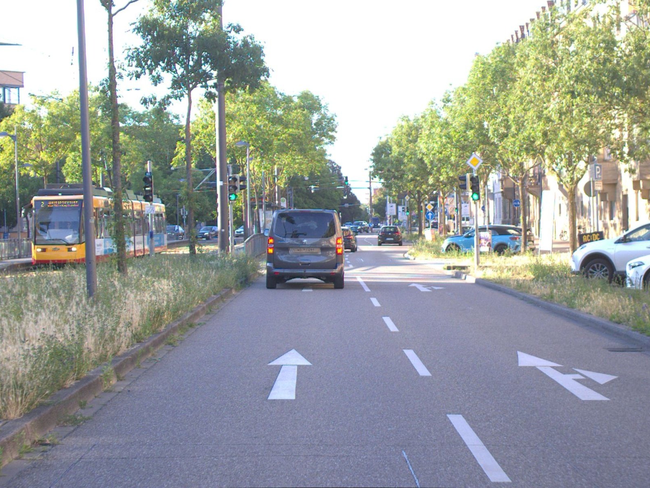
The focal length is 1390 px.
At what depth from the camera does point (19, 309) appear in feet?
50.2

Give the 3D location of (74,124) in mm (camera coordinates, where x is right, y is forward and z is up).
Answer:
(-12878, 71511, 6095)

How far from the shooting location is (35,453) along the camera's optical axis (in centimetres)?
909

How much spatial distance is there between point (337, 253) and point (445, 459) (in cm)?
2290

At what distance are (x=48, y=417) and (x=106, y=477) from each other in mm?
1707

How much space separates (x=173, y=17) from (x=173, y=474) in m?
28.4

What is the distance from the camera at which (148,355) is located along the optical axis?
48.7 ft

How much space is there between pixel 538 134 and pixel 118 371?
35365 mm

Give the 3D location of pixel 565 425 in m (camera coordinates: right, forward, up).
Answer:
(1.83, 10.59, -1.37)

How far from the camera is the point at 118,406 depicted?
11728 millimetres

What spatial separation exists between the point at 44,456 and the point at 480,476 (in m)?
2.90

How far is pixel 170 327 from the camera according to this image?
17.9m

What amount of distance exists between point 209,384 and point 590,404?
3.63 metres

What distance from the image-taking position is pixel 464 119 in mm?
62205

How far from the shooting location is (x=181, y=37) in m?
36.1

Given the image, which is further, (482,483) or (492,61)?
(492,61)

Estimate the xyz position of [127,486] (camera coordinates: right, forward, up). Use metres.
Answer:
(-1.14, 8.07, -1.39)

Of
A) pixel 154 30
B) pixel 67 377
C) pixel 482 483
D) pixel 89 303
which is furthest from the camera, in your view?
pixel 154 30

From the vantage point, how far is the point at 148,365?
582 inches

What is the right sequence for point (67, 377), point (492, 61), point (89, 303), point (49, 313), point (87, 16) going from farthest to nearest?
point (492, 61) → point (87, 16) → point (89, 303) → point (49, 313) → point (67, 377)

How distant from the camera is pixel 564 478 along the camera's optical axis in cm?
836

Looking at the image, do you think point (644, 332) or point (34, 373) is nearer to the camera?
point (34, 373)
